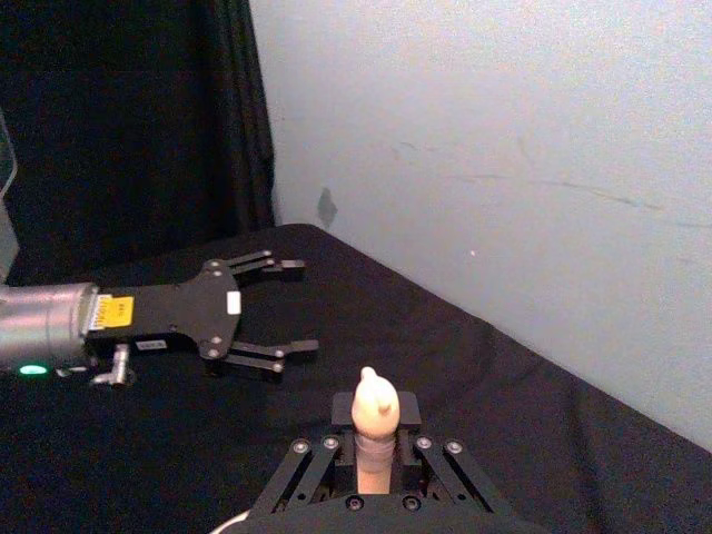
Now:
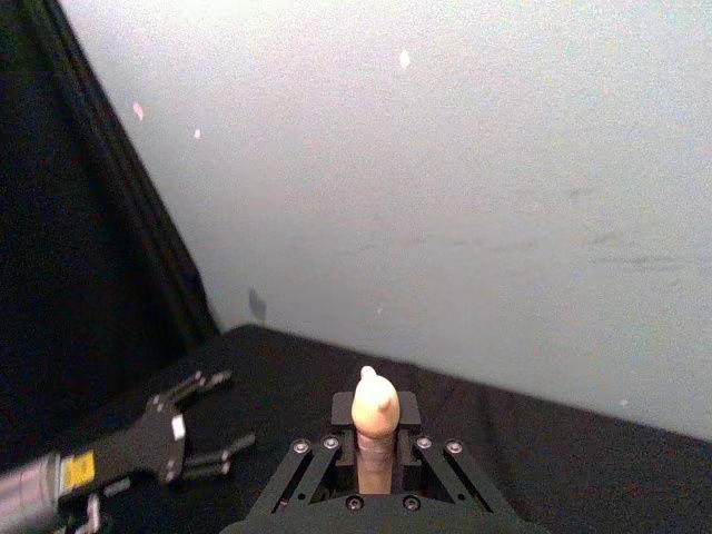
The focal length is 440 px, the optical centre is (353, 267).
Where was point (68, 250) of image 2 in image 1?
[151, 87]
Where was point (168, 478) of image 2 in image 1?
[210, 355]
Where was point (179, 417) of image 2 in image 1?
[236, 293]
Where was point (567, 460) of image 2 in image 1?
[674, 501]
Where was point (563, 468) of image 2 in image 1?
[667, 510]
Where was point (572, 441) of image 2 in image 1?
[683, 481]
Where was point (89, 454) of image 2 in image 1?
[129, 299]
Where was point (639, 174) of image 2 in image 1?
out of view
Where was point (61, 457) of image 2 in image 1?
[99, 291]
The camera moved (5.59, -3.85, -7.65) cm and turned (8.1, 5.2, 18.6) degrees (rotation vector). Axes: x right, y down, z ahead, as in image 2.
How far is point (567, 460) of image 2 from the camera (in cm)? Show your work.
In image 1: (674, 501)
Lens distortion: small
Without the rotation = (674, 501) rotated by (-8.1, -5.2, -18.6) degrees = (702, 454)
Parallax in x = 702 − 567 = 135 px
Pixels from centre = 702 − 353 = 349 px
Depth = (focal length × move right − pixels from centre × move ahead) ÷ parallax = (440 × 5.59 − 349 × (-7.65)) ÷ 135 = (2459.6 − (-2669.85)) ÷ 135 = 5129.45 ÷ 135 = 38.0 cm
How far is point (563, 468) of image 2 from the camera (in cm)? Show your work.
In image 1: (667, 510)
Lens distortion: small
Without the rotation = (667, 510) rotated by (-8.1, -5.2, -18.6) degrees = (700, 465)
Parallax in x = 700 − 563 = 137 px
Pixels from centre = 700 − 353 = 347 px
Depth = (focal length × move right − pixels from centre × move ahead) ÷ parallax = (440 × 5.59 − 347 × (-7.65)) ÷ 137 = (2459.6 − (-2654.55)) ÷ 137 = 5114.15 ÷ 137 = 37.3 cm
